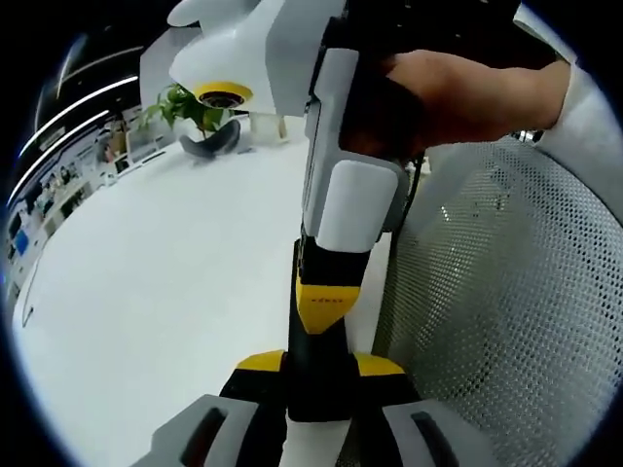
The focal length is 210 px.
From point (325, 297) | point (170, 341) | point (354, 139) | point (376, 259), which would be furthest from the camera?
point (376, 259)

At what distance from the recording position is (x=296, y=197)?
0.279 metres

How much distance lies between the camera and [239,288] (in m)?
0.165

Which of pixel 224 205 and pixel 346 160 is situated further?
pixel 224 205

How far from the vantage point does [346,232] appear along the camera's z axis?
0.064 meters

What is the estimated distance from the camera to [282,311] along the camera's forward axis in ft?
0.492

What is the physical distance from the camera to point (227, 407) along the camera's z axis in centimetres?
4.8

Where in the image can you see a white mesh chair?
(507, 321)

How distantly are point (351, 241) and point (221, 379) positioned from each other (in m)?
0.126

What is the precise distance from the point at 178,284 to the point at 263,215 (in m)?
0.131

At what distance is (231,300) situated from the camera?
0.511ft

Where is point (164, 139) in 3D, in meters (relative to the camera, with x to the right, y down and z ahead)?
(-1.868, -1.296, 1.625)

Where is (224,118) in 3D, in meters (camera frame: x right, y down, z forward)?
(-0.272, -0.365, 0.439)

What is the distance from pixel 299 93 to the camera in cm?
6.7

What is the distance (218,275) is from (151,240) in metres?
0.145

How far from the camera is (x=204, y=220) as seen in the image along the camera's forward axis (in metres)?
0.239

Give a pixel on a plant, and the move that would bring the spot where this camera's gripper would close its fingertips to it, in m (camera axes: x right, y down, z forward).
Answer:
(185, 103), offset (-0.366, -0.443, 0.230)

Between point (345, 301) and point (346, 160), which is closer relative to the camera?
point (346, 160)

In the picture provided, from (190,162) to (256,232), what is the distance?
1.350 ft
